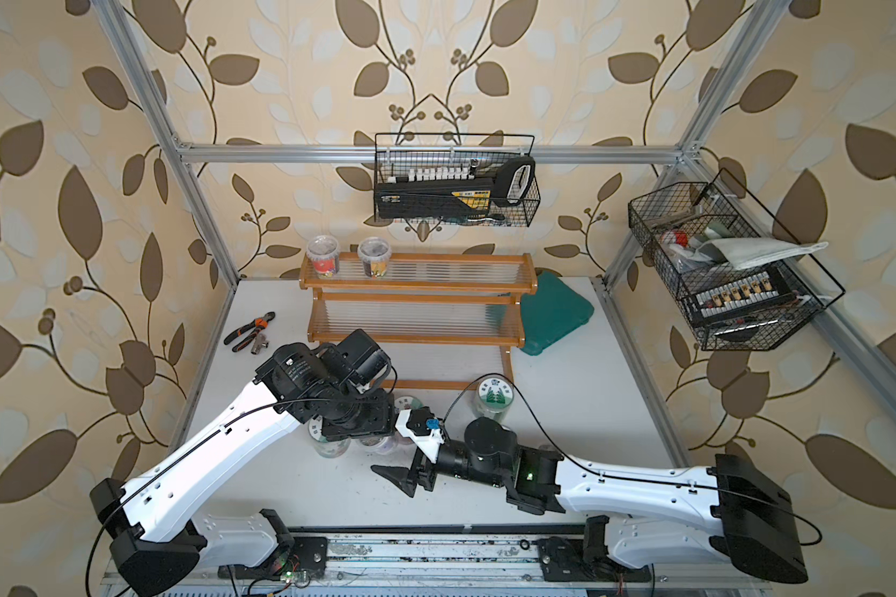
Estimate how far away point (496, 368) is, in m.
1.039
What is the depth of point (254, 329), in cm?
110.1
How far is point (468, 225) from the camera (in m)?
1.140
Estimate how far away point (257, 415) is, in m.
0.424
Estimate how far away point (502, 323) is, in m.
1.088
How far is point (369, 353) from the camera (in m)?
0.509
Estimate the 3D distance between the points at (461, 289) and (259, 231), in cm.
64.2
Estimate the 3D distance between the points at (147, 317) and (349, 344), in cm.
60.4
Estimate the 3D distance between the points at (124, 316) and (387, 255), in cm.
54.3
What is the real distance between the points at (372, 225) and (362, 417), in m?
0.678
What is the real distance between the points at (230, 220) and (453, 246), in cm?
63.4
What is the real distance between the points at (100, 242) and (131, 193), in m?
0.145
